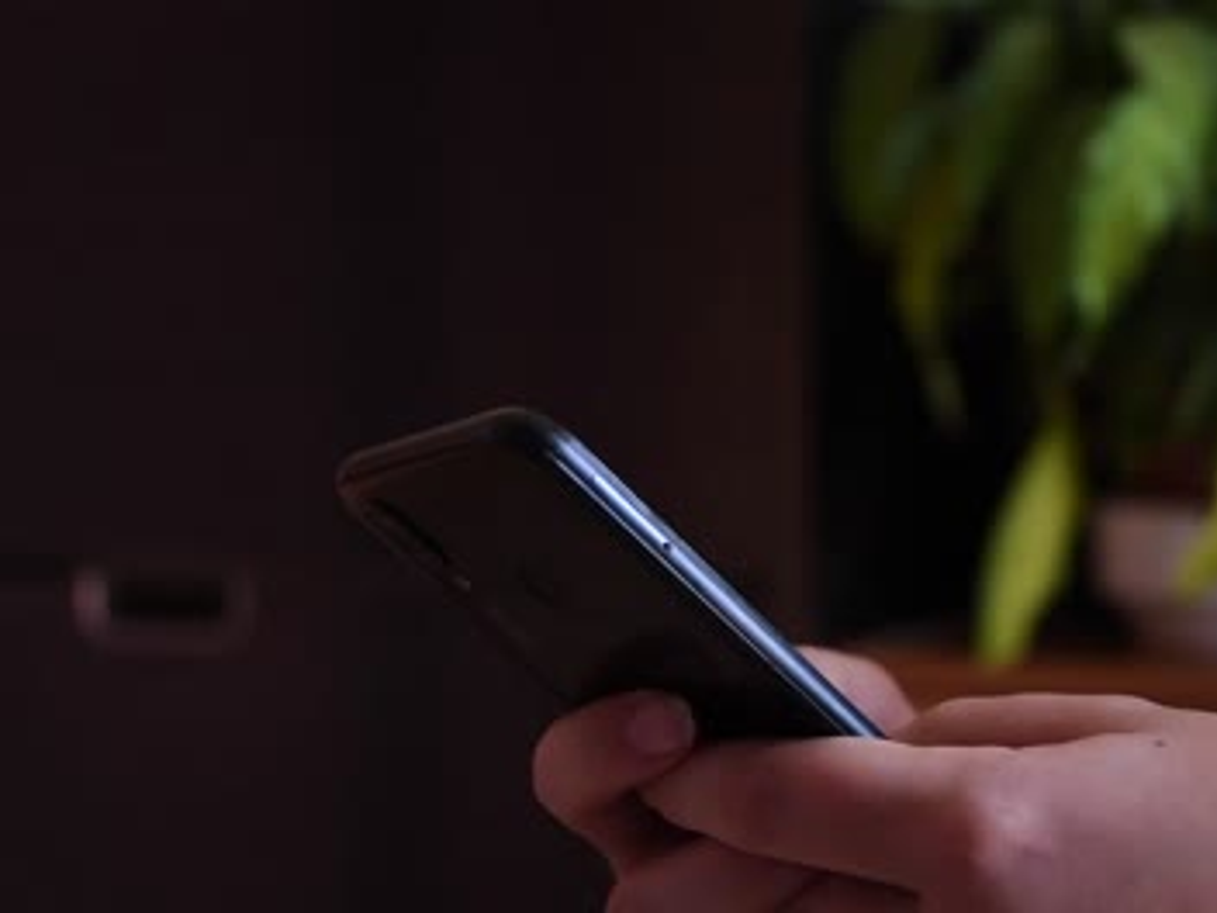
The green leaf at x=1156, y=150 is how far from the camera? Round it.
1.5m

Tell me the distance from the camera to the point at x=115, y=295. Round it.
1.7m

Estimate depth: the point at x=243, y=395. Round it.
1.7m

